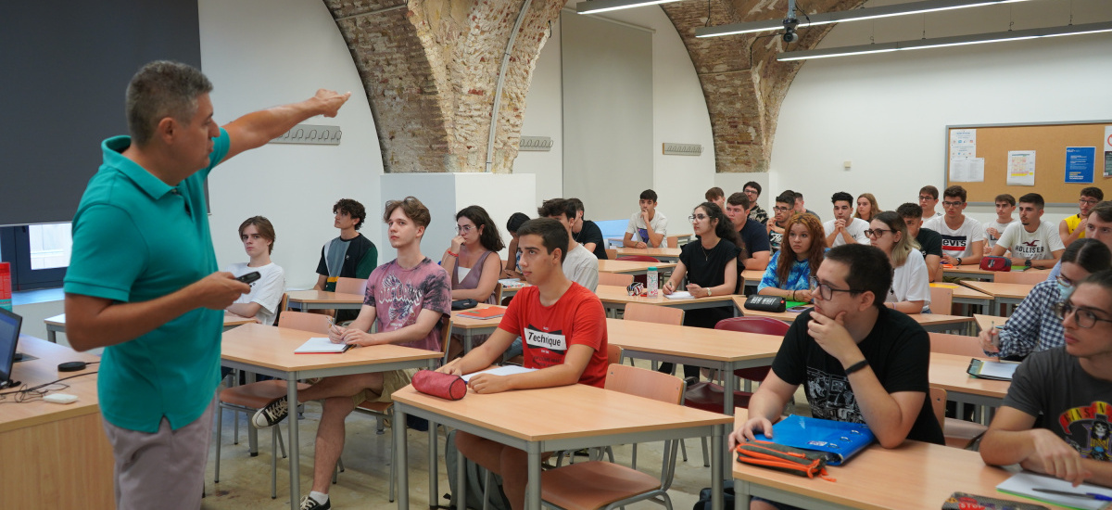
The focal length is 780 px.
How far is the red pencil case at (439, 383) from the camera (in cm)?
294.5
